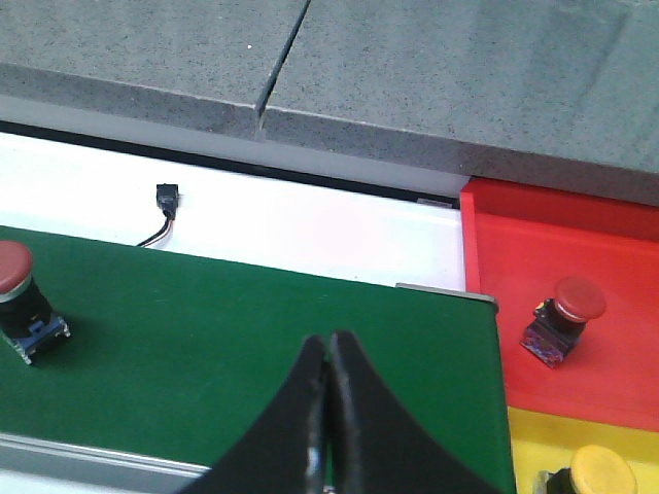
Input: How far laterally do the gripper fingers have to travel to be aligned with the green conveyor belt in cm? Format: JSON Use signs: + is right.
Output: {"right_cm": -10.0}
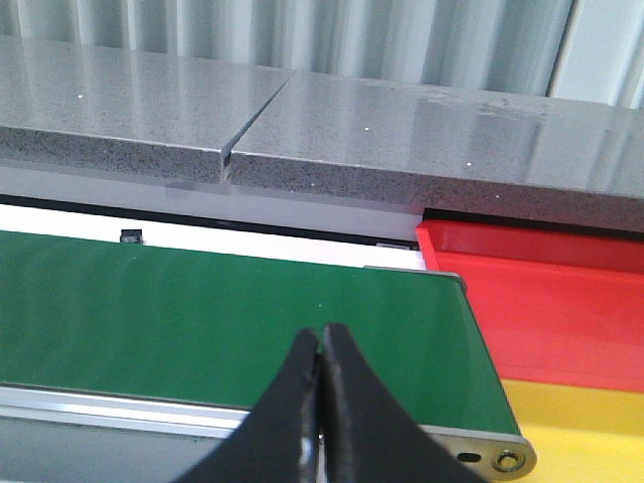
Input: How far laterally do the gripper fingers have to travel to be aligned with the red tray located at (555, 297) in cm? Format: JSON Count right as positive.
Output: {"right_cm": 22.9}
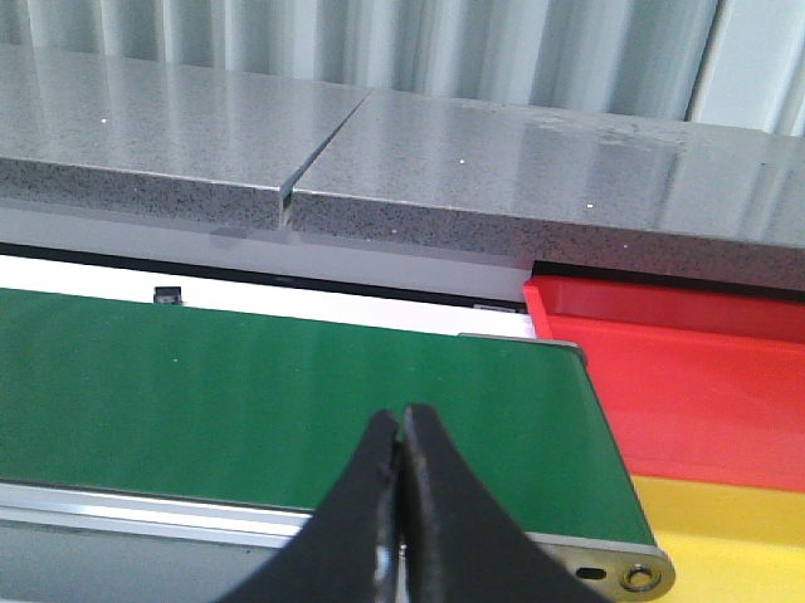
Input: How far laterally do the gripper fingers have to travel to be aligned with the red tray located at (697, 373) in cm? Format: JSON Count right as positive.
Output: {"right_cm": 23.0}
